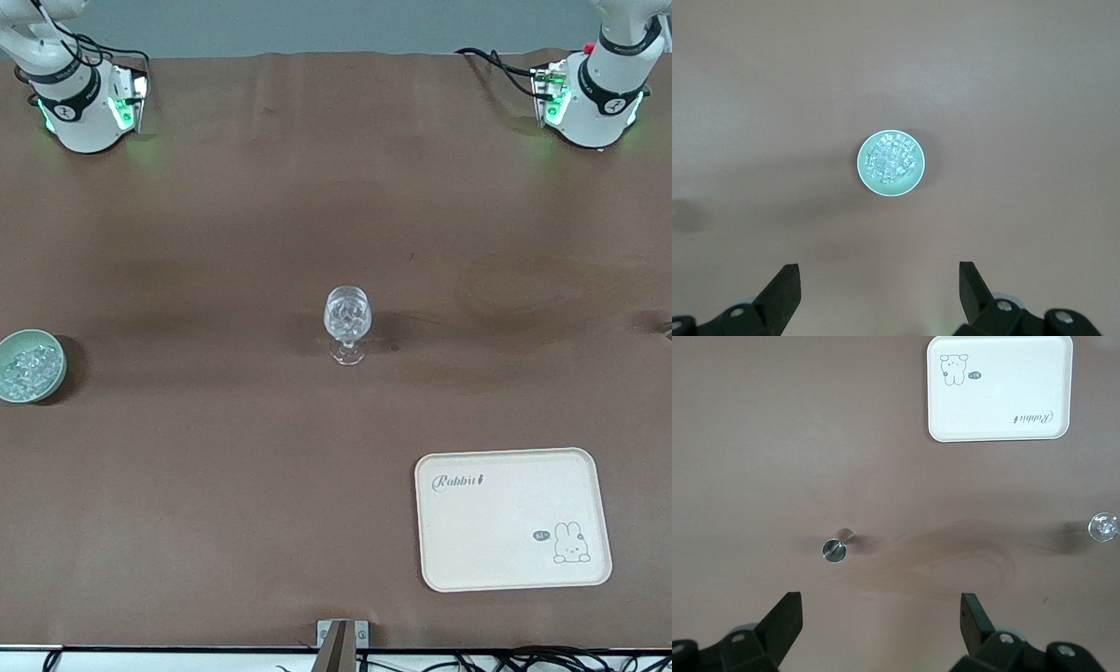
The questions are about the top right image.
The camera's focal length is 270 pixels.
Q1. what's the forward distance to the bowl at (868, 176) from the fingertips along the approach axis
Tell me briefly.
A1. The bowl at (868, 176): 16.0in.

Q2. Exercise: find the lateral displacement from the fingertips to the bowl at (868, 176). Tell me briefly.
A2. It's 1.8in to the left.

